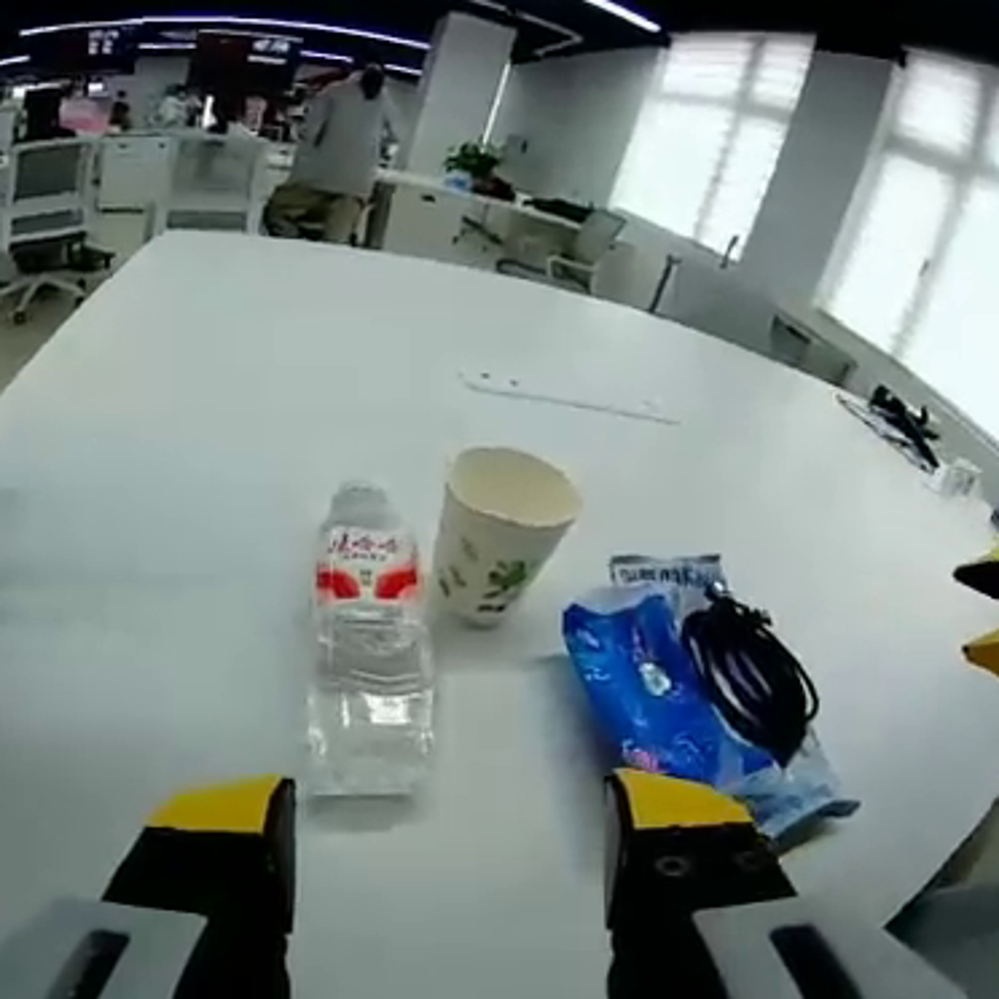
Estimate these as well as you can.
- Please check if the paper cup at pixel (500, 525)'s width goes beyond 100 millimeters. (Y/N)
- N
- length the paper cup at pixel (500, 525) please
Give it in mm.
- 94 millimeters
- How far off is the paper cup at pixel (500, 525) from the blue plastic packet at pixel (637, 672) (mm)?
- 112 millimeters
